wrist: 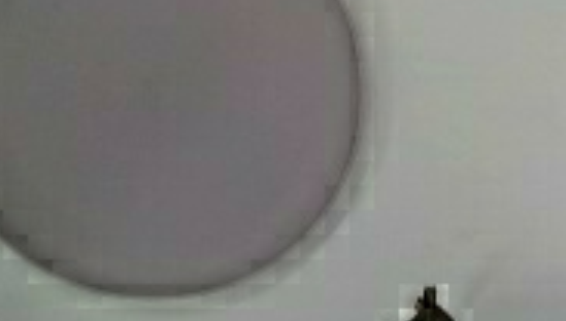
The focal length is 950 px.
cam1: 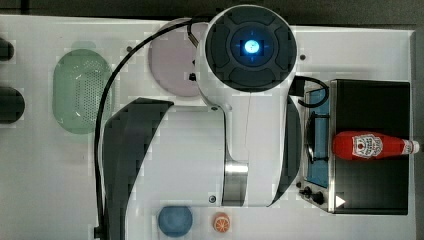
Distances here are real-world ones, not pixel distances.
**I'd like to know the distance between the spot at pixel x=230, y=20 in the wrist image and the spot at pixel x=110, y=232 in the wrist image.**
Roughly 13.2 cm in a straight line.

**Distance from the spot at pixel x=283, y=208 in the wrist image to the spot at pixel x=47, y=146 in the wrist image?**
The distance is about 13.0 cm.

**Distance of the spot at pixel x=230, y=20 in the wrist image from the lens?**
About 52.7 cm from the camera.

